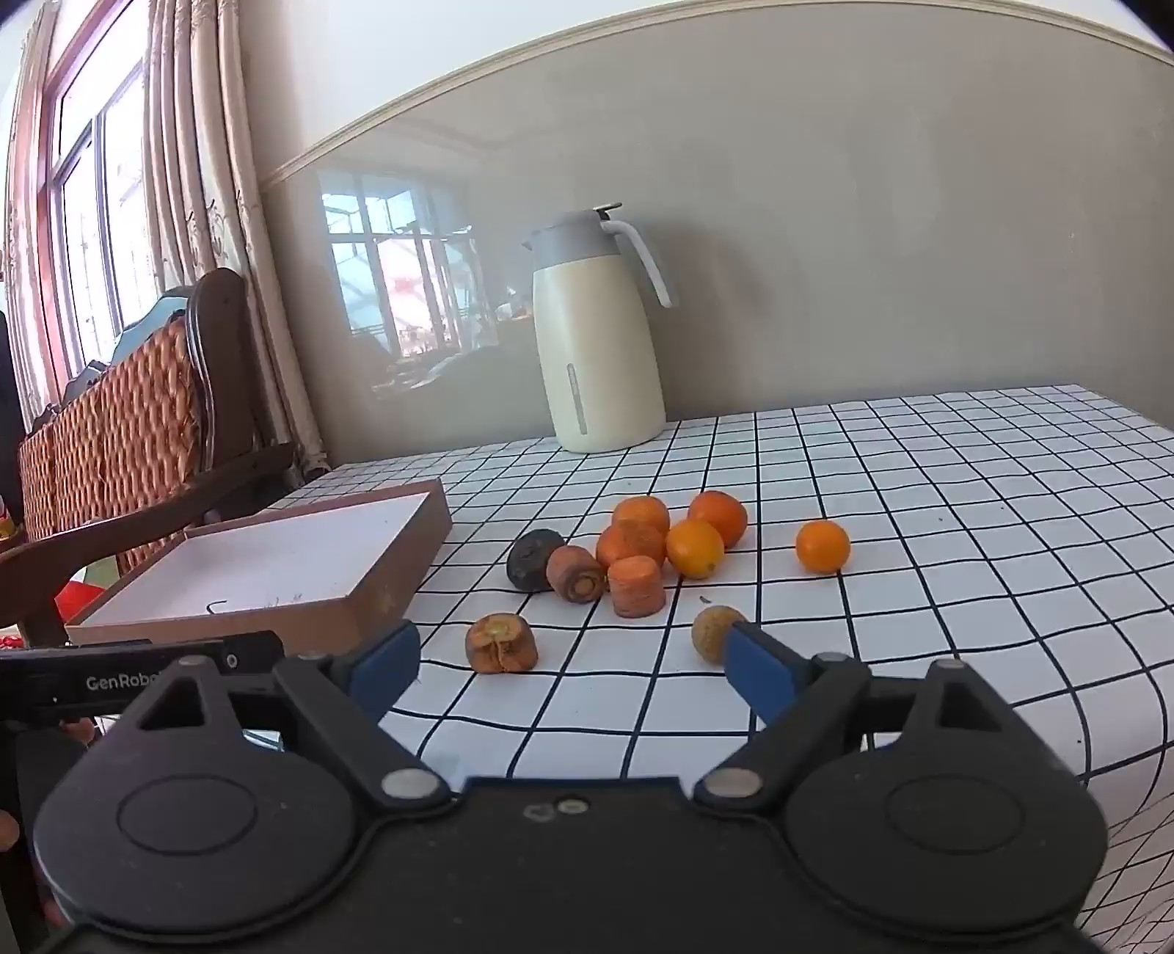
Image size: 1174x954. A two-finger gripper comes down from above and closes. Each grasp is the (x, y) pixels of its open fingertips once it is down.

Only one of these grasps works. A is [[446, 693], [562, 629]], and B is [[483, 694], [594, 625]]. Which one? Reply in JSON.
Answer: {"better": "A", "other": "slips"}

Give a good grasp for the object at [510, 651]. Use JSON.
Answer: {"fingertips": [[451, 673], [553, 640]]}

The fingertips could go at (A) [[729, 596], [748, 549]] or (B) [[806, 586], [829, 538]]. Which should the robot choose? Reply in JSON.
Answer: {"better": "B", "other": "misses"}

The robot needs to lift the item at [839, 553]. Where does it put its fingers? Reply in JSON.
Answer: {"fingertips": [[787, 573], [853, 545]]}

